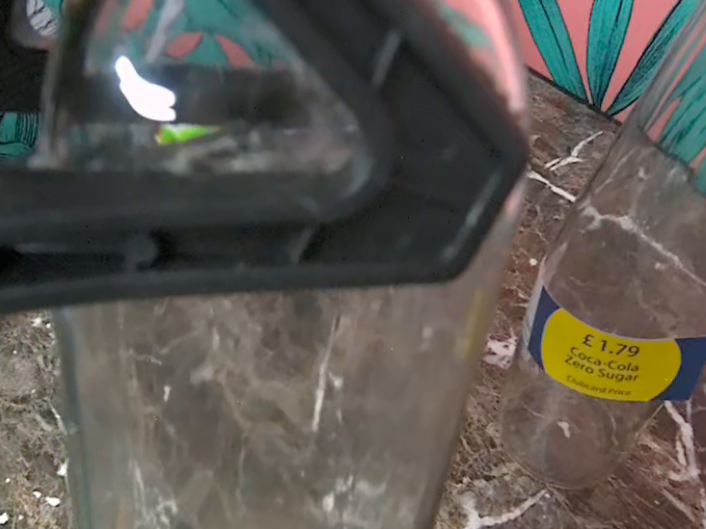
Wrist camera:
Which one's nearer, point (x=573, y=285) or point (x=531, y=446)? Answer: point (x=573, y=285)
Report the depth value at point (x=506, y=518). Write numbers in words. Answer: three hundred seventy-three millimetres
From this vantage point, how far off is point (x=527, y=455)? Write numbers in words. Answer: three hundred eighty-six millimetres
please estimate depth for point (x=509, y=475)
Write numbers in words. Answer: three hundred ninety-two millimetres
